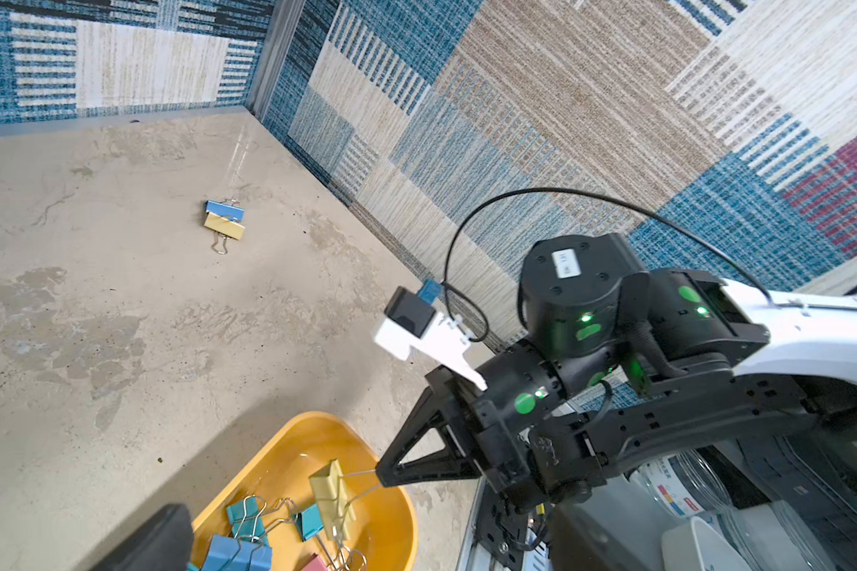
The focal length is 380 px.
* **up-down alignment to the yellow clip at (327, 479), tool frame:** 0.198 metres down
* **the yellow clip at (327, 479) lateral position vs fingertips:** 0.044 metres to the left
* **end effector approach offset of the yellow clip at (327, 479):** 0.179 metres
